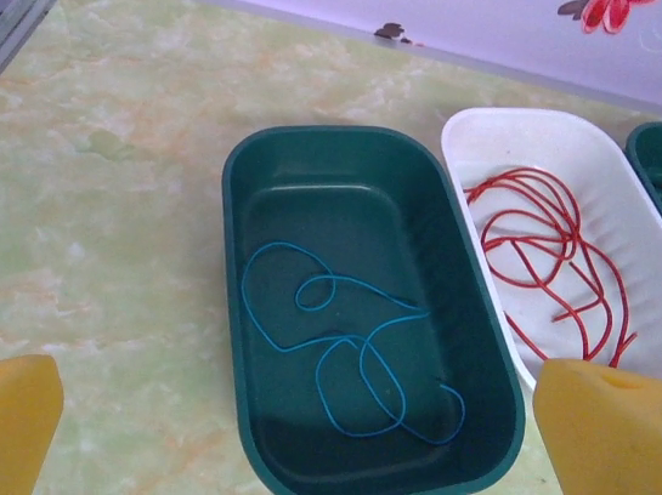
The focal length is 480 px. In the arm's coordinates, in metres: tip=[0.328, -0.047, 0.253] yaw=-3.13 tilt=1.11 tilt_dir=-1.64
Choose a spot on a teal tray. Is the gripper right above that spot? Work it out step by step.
Teal tray: pixel (357, 194)
Going straight down, the gripper lands at: (231, 466)
Offset right in the image ~ 0.087 m
Offset up in the image ~ 0.205 m
Image right, in the arm's axes = (cos(yaw), sin(yaw)) = (cos(-3.13), sin(-3.13)) = (-1.000, -0.012)
Image up, in the arm's axes = (-sin(yaw), cos(yaw)) = (0.012, -1.000)
Move = offset right * image right + offset up * image up = 0.087 * (-1.000, -0.012) + 0.205 * (0.012, -1.000) = (-0.085, -0.206) m
New position = tip + move = (0.328, -0.047) + (-0.085, -0.206) = (0.243, -0.253) m
Distance to move = sqrt((-0.085)**2 + (-0.206)**2) = 0.223 m
Lined up (within 0.02 m)? 0.223 >= 0.02, so no
